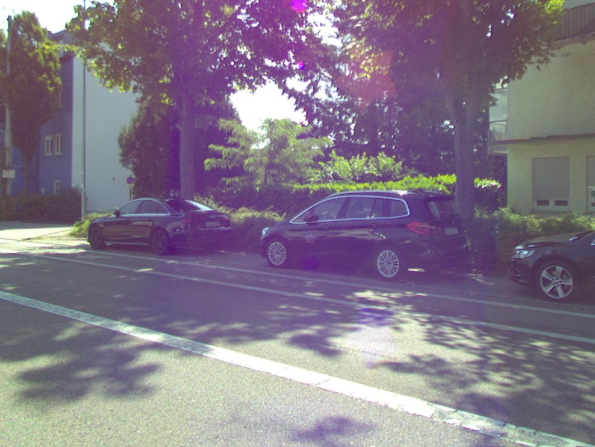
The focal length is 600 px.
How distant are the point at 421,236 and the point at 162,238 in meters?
7.43

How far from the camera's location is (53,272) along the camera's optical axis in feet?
37.2

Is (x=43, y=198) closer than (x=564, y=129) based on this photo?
No

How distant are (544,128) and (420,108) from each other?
53.9 feet

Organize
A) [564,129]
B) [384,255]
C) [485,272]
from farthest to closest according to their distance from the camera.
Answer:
1. [564,129]
2. [485,272]
3. [384,255]

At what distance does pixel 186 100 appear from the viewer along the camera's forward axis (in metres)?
19.9

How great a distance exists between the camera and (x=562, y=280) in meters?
8.81

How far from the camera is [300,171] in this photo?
78.6 feet

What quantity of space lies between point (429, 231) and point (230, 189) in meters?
13.9

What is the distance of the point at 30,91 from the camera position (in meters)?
30.8

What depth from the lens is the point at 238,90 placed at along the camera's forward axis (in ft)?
69.0

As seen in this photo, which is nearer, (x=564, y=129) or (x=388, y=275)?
(x=388, y=275)

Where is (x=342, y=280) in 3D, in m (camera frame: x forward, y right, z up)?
(11.20, 0.83, -1.01)

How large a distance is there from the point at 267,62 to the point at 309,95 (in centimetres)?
1836

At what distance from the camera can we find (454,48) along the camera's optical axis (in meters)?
12.1

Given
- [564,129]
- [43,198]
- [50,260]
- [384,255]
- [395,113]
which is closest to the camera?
[384,255]

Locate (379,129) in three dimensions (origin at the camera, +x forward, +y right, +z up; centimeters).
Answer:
(3968, 550, 604)

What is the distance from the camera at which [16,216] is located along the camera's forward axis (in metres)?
31.9

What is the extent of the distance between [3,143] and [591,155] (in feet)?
105

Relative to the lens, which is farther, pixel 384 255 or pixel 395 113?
pixel 395 113

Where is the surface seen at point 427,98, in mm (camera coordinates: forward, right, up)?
(34142, 7483, 7013)

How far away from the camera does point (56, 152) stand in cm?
3598

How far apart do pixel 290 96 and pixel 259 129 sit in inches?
527
